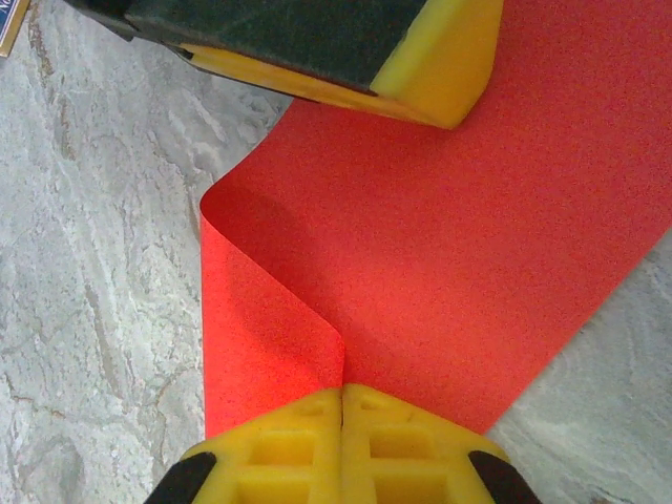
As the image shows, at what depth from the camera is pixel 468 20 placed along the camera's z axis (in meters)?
0.07

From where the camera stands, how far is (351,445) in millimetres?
66

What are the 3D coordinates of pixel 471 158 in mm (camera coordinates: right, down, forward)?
(31, -22, 95)

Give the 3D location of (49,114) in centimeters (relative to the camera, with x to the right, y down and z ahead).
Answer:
(-13.5, -6.5, 19.1)

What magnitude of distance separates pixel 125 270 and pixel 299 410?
0.10m

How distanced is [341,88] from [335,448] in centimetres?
5.8

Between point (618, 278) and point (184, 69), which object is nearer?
point (618, 278)

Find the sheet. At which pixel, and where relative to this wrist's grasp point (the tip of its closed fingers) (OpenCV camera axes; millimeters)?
[473,232], offset (30, -40, -1)

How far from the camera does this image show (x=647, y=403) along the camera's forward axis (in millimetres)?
77

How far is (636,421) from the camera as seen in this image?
0.253 ft

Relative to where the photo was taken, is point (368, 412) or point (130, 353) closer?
point (368, 412)

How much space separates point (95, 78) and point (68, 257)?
0.08 m

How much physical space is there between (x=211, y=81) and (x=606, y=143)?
12.3cm

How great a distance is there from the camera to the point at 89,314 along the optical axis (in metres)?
0.15

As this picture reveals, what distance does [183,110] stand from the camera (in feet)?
0.49

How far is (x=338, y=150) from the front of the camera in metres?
0.11

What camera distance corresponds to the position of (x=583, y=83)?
87mm

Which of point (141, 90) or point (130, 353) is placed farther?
point (141, 90)
